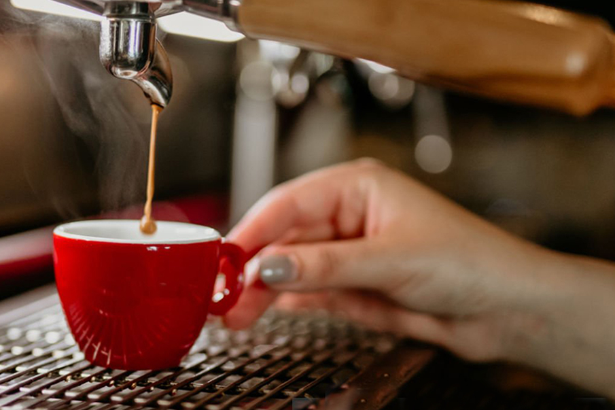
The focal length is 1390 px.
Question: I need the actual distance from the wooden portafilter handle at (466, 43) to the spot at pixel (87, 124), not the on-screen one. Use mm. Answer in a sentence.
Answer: distance from the wooden portafilter handle at (466, 43) to the spot at pixel (87, 124) is roughly 313 mm

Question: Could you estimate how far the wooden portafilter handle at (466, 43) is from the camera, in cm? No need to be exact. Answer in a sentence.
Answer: From where the picture was taken, the wooden portafilter handle at (466, 43) is about 44 cm away.

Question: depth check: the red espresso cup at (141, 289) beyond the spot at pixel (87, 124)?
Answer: no

